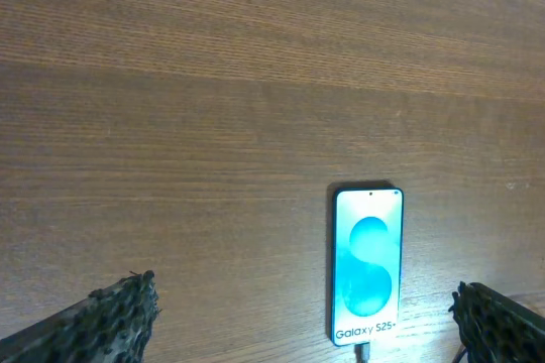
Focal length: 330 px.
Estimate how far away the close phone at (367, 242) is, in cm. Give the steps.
Actual size ≈ 15.7 cm
Edge pixels: (366, 341), (368, 189)
Size in pixels = √((368 - 366)² + (341 - 189)²) = 152 px
Distance from the camera = focal length × actual size / size in pixels = 330 × 15.7 / 152 = 34.1 cm
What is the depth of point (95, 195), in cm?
25.1
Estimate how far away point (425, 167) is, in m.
0.35
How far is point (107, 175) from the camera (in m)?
0.25
